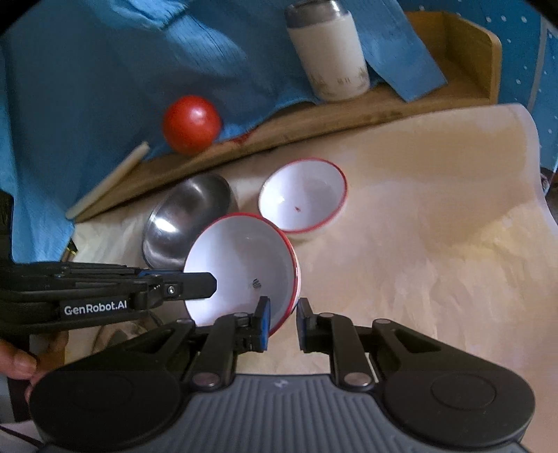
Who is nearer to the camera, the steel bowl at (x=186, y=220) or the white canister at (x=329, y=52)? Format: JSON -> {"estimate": "white canister"}
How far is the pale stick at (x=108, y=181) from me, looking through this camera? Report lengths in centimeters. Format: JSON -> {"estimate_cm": 33.5}
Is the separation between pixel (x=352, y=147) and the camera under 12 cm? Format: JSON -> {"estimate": false}
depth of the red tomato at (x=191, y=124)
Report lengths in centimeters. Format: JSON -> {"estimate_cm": 24.6}
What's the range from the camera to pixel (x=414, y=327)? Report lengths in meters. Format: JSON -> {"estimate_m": 0.178}
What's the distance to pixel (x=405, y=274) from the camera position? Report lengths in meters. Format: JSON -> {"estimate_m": 0.202}
